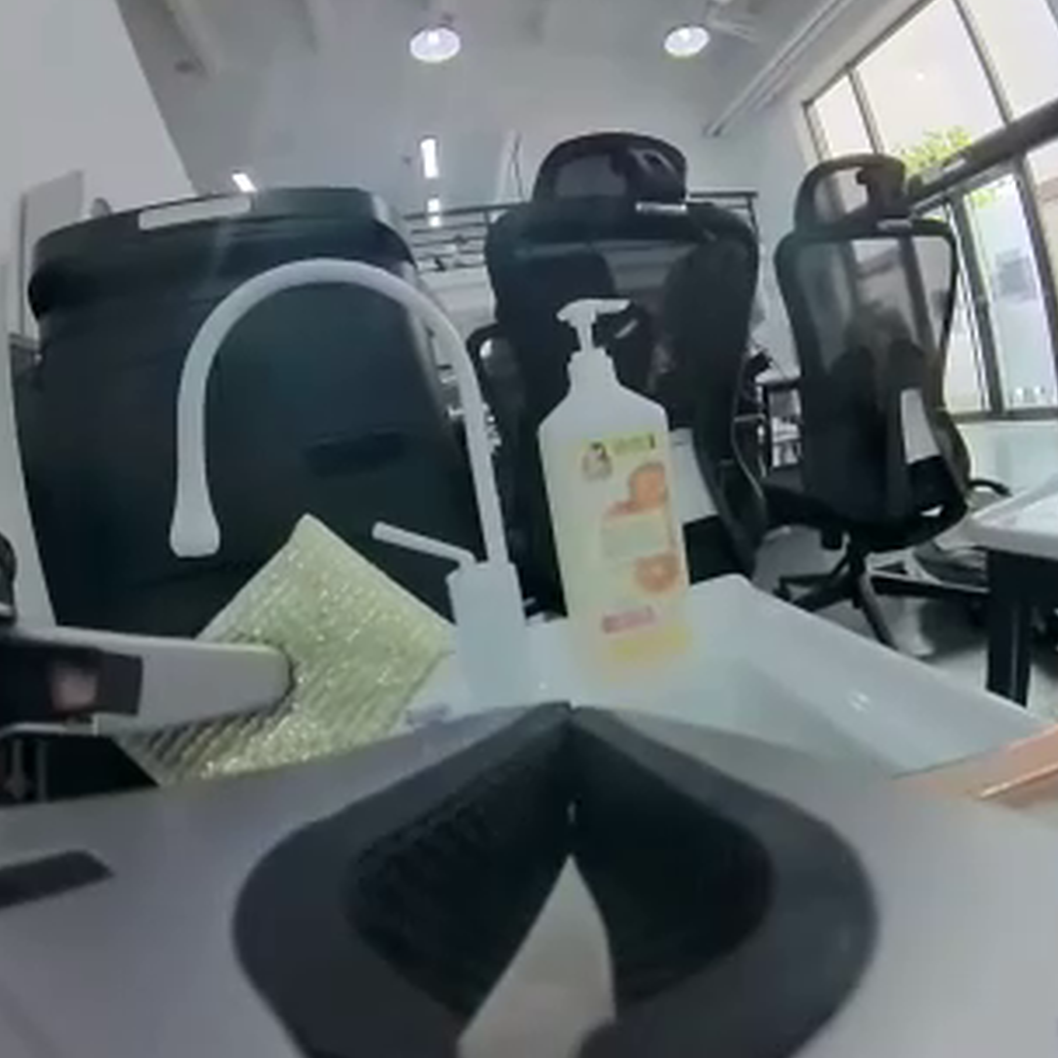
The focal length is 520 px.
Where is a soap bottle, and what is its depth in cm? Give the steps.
Pixel: (603, 443)
Opposite edges: (586, 300), (634, 672)
Size in the image = sqrt((634 - 586)^2 + (672 - 300)^2) = 375 px
Physical size ≈ 30.1 cm
Distance from the camera = focal length * physical size / size in the image = 520 * 30.1 / 375 = 41.7 cm
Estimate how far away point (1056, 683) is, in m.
0.85
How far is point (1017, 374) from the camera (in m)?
3.91
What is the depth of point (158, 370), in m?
0.49
